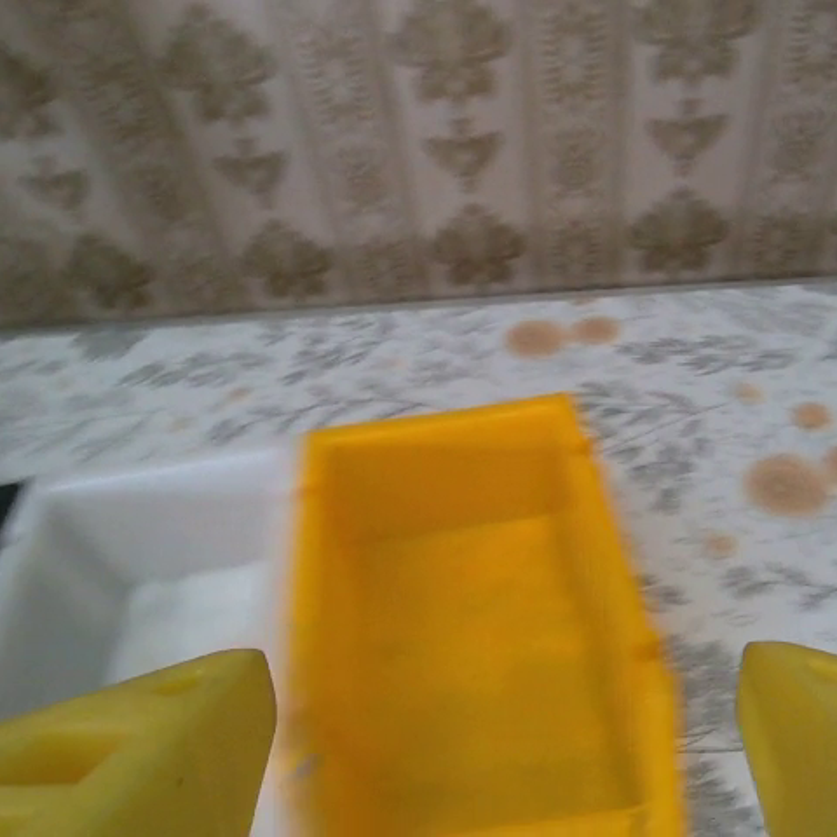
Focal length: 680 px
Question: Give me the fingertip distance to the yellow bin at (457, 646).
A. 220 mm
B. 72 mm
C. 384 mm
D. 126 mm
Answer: A. 220 mm

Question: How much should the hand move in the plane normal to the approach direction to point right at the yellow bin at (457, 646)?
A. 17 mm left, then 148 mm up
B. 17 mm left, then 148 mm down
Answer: B. 17 mm left, then 148 mm down

